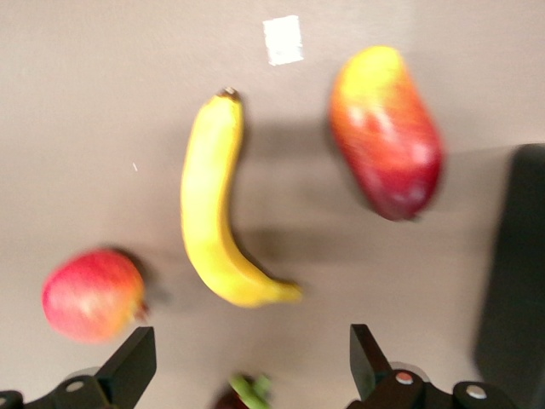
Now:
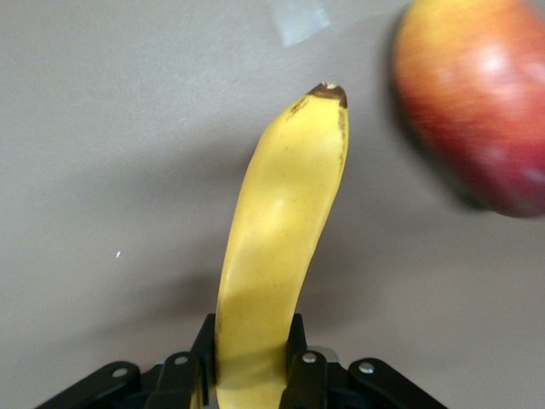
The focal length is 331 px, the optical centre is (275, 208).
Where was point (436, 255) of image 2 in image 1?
[341, 231]
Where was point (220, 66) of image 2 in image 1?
[227, 66]
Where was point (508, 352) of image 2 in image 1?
[377, 316]
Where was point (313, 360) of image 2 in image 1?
on the gripper
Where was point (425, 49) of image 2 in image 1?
[341, 95]
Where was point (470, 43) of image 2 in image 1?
[362, 100]
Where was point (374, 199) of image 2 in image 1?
[306, 181]
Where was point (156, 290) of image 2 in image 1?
[153, 196]
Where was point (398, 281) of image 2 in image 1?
[311, 241]
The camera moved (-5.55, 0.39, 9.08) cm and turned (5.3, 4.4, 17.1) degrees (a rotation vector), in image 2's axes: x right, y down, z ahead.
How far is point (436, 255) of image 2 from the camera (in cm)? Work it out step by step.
In image 1: (341, 231)
Lens distortion: small
Corrected for the turn = (341, 231) rotated by (-5.3, -4.4, -17.1) degrees = (324, 244)
Parallax in x = 324 - 436 = -112 px
Pixels from centre = 324 - 275 = 49 px
Depth = (focal length * move right - pixels from centre * move ahead) / parallax = (331 * (-5.55) - 49 * 9.08) / (-112) = (-1837.05 - 444.92) / (-112) = -2281.97 / (-112) = 20.4 cm
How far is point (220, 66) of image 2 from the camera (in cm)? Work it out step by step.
In image 1: (227, 66)
Lens distortion: small
Corrected for the turn = (227, 66) rotated by (-5.3, -4.4, -17.1) degrees = (168, 122)
Parallax in y = 122 - 66 = 56 px
Pixels from centre = 122 - 208 = -86 px
Depth = (focal length * move down - pixels from centre * move ahead) / parallax = (331 * 0.39 - (-86) * 9.08) / 56 = (129.09 - (-780.88)) / 56 = 909.97 / 56 = 16.2 cm
